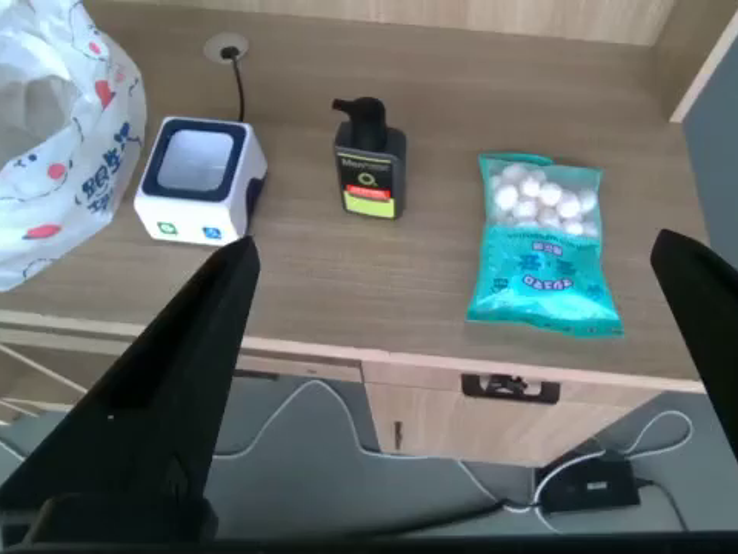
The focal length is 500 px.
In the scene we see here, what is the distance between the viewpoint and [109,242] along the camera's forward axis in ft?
1.757

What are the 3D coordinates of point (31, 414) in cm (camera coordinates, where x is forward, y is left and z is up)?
(117.6, 74.5, -30.6)

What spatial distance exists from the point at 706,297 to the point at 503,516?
111.5cm

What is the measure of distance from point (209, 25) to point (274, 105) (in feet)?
0.634

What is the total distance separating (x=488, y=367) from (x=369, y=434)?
731 millimetres

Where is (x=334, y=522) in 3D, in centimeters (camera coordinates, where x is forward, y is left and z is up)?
(106.0, 7.0, -51.4)

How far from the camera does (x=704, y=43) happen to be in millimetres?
535

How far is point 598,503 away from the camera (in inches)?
42.02

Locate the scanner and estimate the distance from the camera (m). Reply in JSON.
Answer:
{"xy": [199, 182], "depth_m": 0.493}

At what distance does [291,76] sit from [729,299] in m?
0.645

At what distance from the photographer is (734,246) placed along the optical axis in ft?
4.408

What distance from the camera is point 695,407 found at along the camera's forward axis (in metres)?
1.179

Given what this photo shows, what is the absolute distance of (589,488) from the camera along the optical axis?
1084 millimetres

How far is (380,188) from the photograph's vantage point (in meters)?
0.486

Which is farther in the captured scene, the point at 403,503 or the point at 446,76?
the point at 403,503

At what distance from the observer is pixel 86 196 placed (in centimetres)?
49.1

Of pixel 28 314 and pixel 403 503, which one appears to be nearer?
pixel 28 314

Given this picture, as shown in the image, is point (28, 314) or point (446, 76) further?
point (446, 76)
